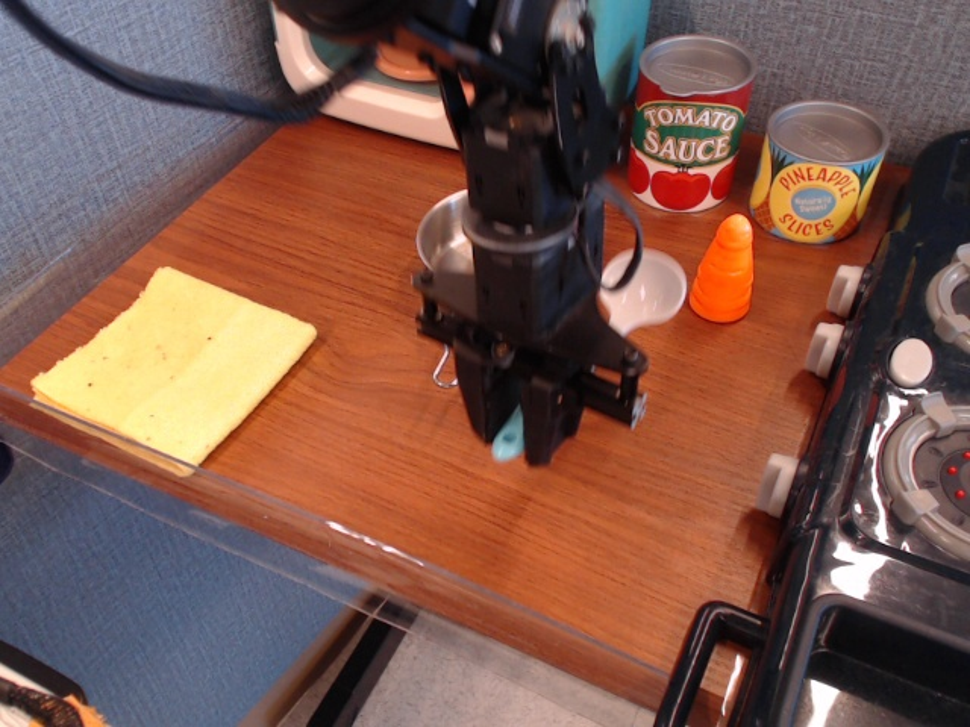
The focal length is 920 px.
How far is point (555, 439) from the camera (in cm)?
35.5
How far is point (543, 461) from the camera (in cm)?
36.8
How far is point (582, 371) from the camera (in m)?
0.345
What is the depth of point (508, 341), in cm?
33.5
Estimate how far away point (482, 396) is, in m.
0.367
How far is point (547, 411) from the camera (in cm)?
34.4
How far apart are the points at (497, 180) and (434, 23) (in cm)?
8.2
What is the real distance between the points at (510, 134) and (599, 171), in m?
0.037
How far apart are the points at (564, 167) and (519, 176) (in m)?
0.015
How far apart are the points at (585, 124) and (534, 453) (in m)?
0.138
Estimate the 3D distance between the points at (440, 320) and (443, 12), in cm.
16.7
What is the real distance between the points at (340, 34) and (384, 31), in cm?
1.0
